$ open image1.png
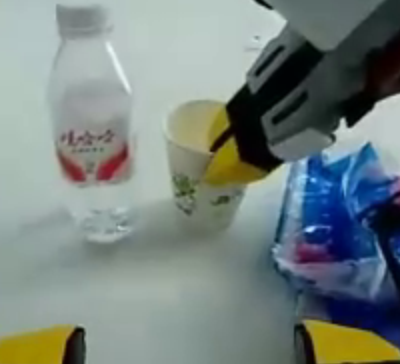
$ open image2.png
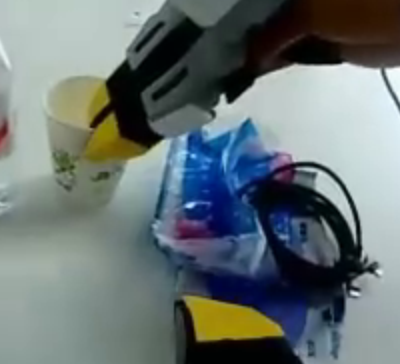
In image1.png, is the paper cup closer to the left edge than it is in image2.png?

no

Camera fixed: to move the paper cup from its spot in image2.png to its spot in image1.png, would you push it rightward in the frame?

yes

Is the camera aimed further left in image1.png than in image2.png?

yes

